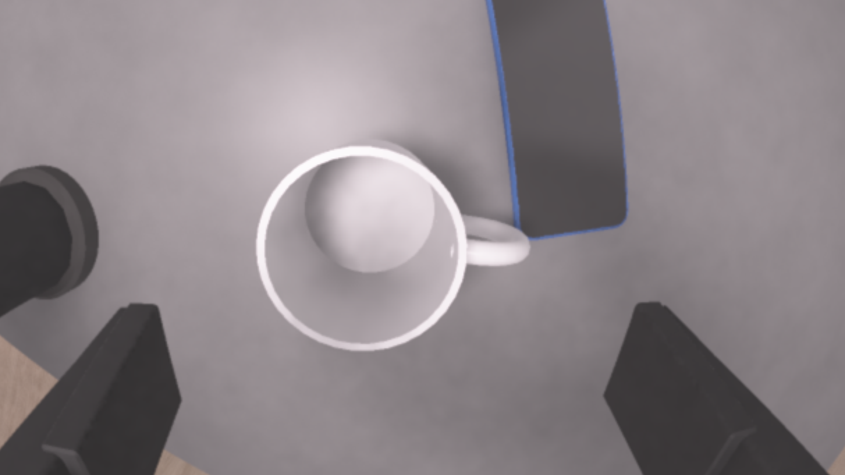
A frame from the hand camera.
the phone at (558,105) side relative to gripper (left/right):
right
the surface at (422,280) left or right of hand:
right
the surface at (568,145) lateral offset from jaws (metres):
0.110 to the right
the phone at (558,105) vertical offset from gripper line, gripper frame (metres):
0.017 up
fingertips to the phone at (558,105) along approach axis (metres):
0.186
